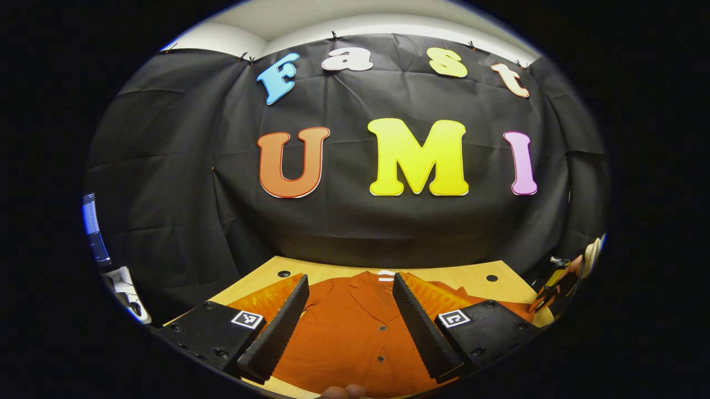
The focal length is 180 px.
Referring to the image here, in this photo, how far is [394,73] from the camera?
51.5 centimetres

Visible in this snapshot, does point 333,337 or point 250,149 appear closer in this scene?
point 333,337

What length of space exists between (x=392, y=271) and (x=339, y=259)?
23.4 centimetres

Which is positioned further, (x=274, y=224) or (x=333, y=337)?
(x=274, y=224)

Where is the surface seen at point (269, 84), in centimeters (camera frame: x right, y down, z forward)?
(-40.5, -64.5, 58.6)

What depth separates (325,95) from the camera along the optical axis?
0.577 metres

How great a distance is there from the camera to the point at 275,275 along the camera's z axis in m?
0.614

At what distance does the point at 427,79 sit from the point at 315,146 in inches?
21.83

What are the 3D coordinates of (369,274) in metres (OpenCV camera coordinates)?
(0.061, 0.319, 0.658)

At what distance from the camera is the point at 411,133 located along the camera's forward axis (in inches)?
21.34

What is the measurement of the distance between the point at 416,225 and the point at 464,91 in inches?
26.04

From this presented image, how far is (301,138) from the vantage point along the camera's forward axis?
616 mm

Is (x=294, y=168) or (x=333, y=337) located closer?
(x=333, y=337)

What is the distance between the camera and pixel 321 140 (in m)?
0.606

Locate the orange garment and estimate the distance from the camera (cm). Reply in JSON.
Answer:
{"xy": [355, 326], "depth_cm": 35.1}

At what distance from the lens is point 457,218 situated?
1.844 feet

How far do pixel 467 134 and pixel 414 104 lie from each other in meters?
0.233

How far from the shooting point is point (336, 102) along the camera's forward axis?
577 mm
